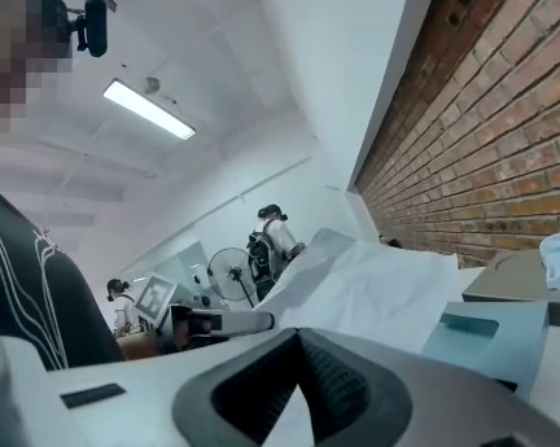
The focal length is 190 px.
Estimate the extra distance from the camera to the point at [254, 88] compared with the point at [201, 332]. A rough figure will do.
2.1m.
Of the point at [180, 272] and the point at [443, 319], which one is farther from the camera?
The point at [180, 272].
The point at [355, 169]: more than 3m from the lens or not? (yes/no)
No.
